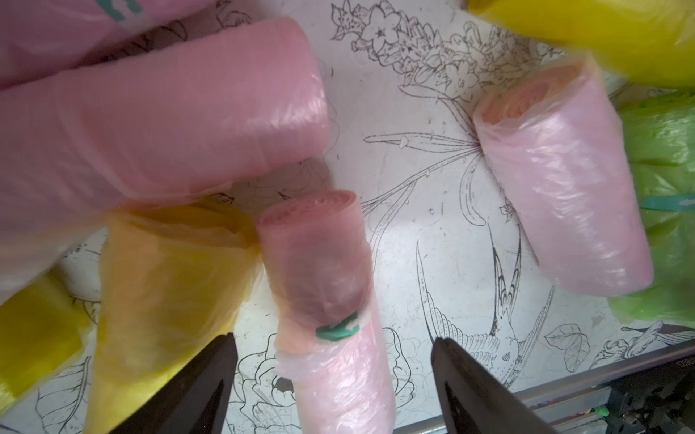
> Measuring each object's horizontal distance from the right edge of the image, which is farther, the pink roll near (323, 286) or the yellow roll near (169, 286)?
the yellow roll
> To make the yellow roll near (169, 286)'s bounding box enclose the pink roll near (323, 286) as well, do you extend it on the left or right side?
right
